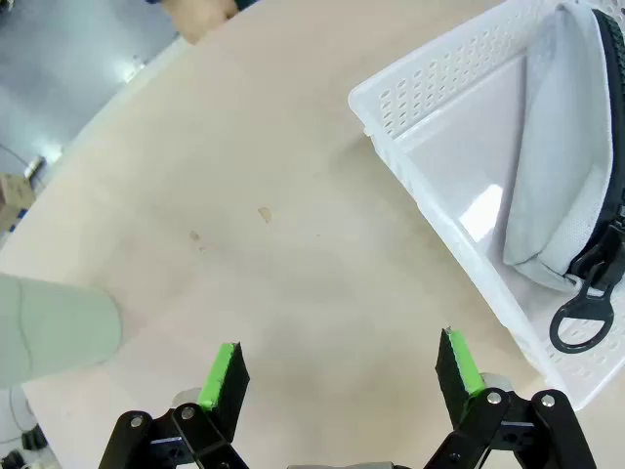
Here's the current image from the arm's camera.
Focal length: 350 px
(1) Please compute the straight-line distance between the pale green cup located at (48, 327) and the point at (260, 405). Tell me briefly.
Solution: Straight line: 6.5 in.
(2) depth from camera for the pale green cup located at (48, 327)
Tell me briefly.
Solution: Estimated at 7.3 in.
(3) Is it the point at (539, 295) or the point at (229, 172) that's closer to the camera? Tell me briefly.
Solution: Looks like the point at (539, 295).
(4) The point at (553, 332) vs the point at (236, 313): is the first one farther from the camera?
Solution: no
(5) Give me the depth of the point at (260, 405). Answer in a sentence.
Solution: That's 9.7 in.
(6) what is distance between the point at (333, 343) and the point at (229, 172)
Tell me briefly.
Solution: Straight line: 6.0 in.
